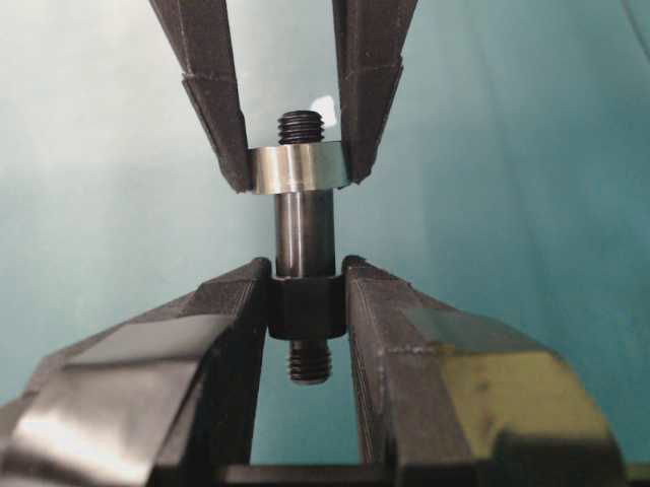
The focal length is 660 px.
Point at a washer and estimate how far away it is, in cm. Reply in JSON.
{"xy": [299, 168], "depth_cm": 15.5}
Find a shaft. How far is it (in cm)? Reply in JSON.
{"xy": [305, 228], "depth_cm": 15.8}
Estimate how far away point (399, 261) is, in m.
0.25
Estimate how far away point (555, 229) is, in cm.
24.8
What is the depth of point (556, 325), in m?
0.23
